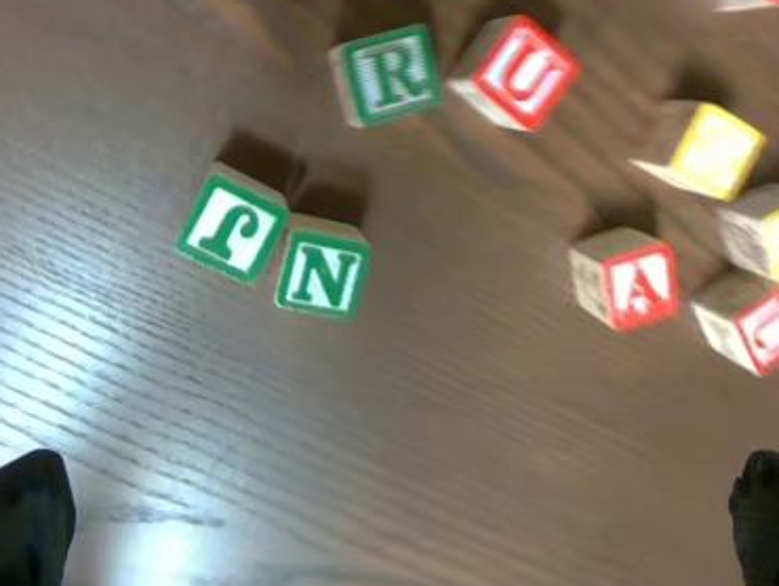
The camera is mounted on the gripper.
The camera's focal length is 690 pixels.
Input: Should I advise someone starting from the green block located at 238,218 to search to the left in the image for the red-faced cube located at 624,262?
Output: no
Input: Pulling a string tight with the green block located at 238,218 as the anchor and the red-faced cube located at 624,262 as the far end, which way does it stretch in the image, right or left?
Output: right
